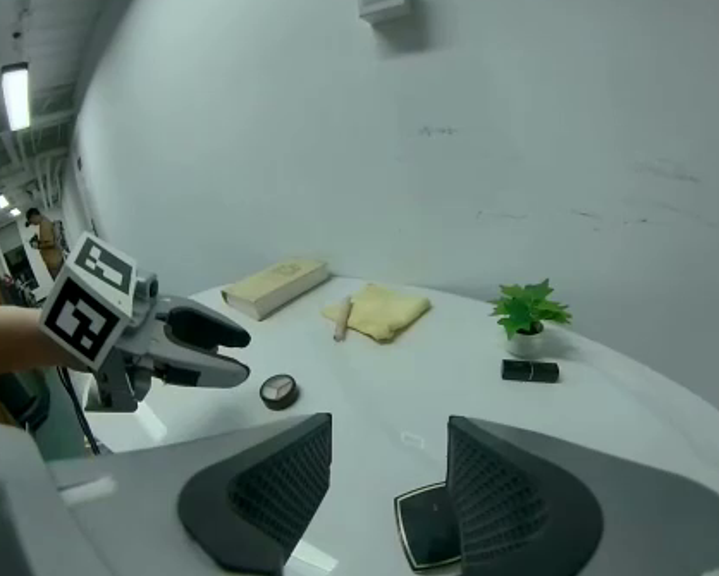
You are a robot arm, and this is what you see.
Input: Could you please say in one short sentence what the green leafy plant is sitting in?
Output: The green leafy plant is in a small white pot.
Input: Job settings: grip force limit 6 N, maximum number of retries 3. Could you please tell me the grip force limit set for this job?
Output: 6 N
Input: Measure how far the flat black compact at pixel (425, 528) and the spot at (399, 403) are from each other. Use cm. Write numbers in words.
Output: Fifteen centimetres
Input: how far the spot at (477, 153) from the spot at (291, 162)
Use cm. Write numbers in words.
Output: Forty-three centimetres
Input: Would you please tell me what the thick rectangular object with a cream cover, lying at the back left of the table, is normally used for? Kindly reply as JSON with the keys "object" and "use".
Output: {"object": "book", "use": "reading"}
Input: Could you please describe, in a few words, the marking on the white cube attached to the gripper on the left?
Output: Black-and-white square fiducial markers
